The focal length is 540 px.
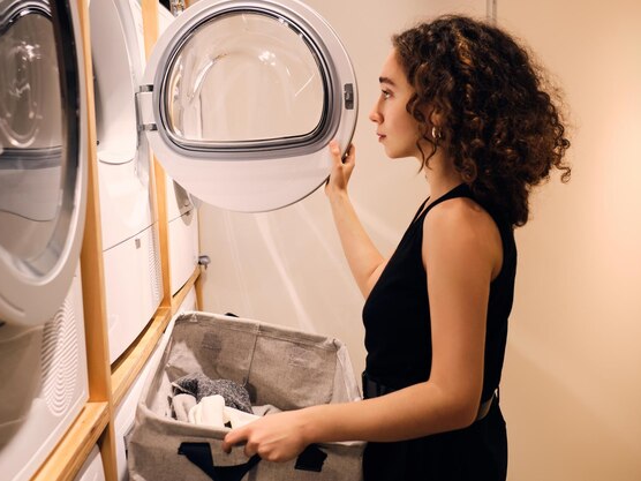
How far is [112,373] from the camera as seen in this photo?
1135 millimetres

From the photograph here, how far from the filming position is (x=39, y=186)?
0.66m

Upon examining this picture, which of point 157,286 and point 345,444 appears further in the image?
point 157,286

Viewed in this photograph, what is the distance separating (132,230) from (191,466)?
1.88 ft

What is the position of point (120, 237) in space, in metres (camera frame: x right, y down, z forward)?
(-0.43, -0.01, 1.13)

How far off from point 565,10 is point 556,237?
2.97 ft

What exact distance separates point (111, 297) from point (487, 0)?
1.85 metres

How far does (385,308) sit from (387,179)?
1.31 meters

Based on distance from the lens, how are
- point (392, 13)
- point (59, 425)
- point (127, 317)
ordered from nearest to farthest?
point (59, 425), point (127, 317), point (392, 13)

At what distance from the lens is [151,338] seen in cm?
136

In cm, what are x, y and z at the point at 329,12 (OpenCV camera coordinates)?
(3, -91, 214)

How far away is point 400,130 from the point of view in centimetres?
100

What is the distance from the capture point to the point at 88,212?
89 cm

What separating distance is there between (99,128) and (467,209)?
92cm

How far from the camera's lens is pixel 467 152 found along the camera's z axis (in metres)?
0.89

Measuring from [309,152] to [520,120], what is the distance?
0.56m

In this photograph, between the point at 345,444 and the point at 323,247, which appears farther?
the point at 323,247

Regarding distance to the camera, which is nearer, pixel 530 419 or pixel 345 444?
pixel 345 444

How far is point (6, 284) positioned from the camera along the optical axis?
493 millimetres

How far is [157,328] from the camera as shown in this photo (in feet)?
4.71

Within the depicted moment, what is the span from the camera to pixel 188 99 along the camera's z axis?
4.97 feet

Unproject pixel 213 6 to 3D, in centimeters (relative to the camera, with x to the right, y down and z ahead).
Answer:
(-25, -56, 127)

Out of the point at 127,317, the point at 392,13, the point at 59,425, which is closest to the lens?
the point at 59,425
